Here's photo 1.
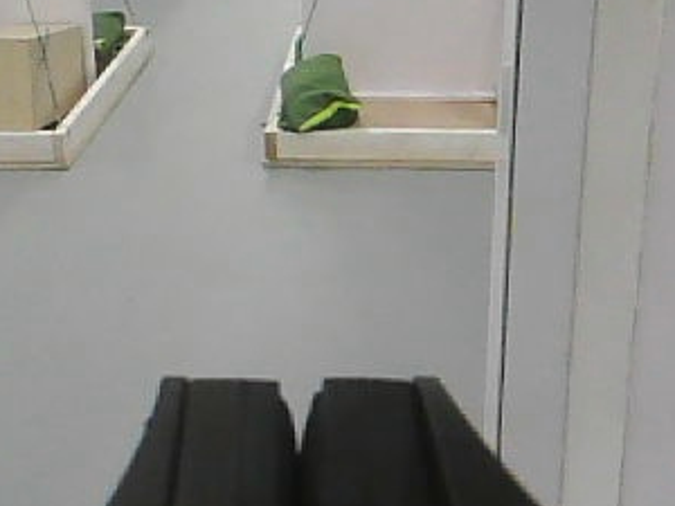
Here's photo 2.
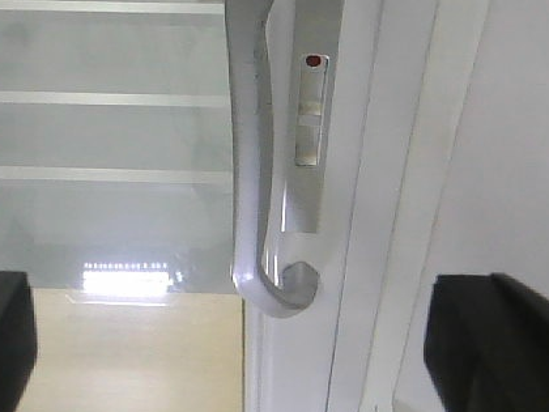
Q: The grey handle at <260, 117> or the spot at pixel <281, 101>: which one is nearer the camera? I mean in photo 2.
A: The grey handle at <260, 117>
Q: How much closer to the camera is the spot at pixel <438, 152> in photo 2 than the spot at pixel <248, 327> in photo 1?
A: 166 centimetres
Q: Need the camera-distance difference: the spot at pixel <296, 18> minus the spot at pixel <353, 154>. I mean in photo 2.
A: About -6 centimetres
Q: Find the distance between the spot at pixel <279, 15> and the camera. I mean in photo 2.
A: About 36 centimetres
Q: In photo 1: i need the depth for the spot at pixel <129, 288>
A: About 222 centimetres
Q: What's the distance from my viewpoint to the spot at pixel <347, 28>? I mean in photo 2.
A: About 37 centimetres
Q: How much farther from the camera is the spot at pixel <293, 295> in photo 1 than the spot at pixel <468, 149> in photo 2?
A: 177 centimetres
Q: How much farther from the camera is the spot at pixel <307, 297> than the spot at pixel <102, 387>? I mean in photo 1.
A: About 29 centimetres
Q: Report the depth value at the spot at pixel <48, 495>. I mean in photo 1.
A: About 164 centimetres
